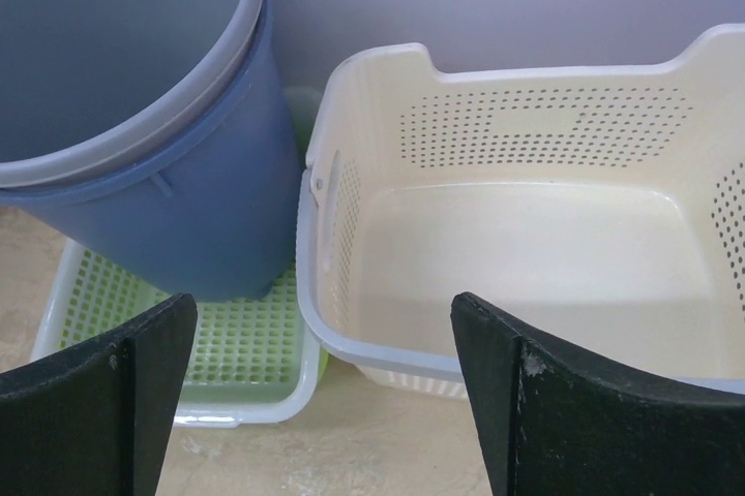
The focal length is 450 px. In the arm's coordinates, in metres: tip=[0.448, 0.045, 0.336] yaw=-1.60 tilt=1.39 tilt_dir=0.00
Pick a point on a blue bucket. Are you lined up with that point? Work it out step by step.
Blue bucket: at (188, 216)
Where the gripper would land if it went straight down: (384, 426)
Gap right in the image: about -0.111 m
Gap up in the image: about 0.109 m
Image right, in the arm's axes = (cos(yaw), sin(yaw)) = (cos(-1.60), sin(-1.60)) = (-0.029, -1.000)
Image up, in the arm's axes = (-sin(yaw), cos(yaw)) = (1.000, -0.029)
Move = gap right * image right + gap up * image up = -0.111 * (-0.029, -1.000) + 0.109 * (1.000, -0.029) = (0.112, 0.108) m
New position = tip + move = (0.448, 0.045) + (0.112, 0.108) = (0.560, 0.153) m
Distance to move = sqrt(0.112^2 + 0.108^2) = 0.156 m
Lined up (within 0.02 m)? 0.156 >= 0.02, so no
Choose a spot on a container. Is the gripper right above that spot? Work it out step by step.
Container: at (542, 188)
Where the gripper would land if it went straight down: (384, 426)
Gap right in the image: about 0.190 m
Gap up in the image: about 0.241 m
Image right, in the arm's axes = (cos(yaw), sin(yaw)) = (cos(-1.60), sin(-1.60)) = (-0.029, -1.000)
Image up, in the arm's axes = (-sin(yaw), cos(yaw)) = (1.000, -0.029)
Move = gap right * image right + gap up * image up = 0.190 * (-0.029, -1.000) + 0.241 * (1.000, -0.029) = (0.235, -0.197) m
New position = tip + move = (0.448, 0.045) + (0.235, -0.197) = (0.683, -0.152) m
Distance to move = sqrt(0.235^2 + (-0.197)^2) = 0.307 m
Lined up (within 0.02 m)? 0.307 >= 0.02, so no
